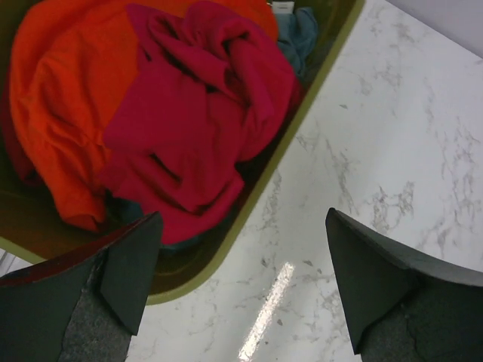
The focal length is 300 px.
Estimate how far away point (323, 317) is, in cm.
41.5
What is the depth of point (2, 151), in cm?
29.6
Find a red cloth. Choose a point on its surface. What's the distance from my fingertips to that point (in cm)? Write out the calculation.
Where the fingertips would meet: pixel (242, 219), depth ~ 14.9 cm
Red cloth: pixel (212, 94), depth ~ 21.1 cm
Ahead = object depth - fingertip depth = 21.1 - 14.9 = 6.2 cm
Right of the fingertips ~ -2.2 cm
Down from the fingertips ~ -8.1 cm
Straight-line distance = sqrt(ahead**2 + right**2 + down**2) = sqrt(6.2**2 + (-2.2)**2 + (-8.1)**2) = 10.4 cm
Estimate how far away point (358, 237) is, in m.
0.109
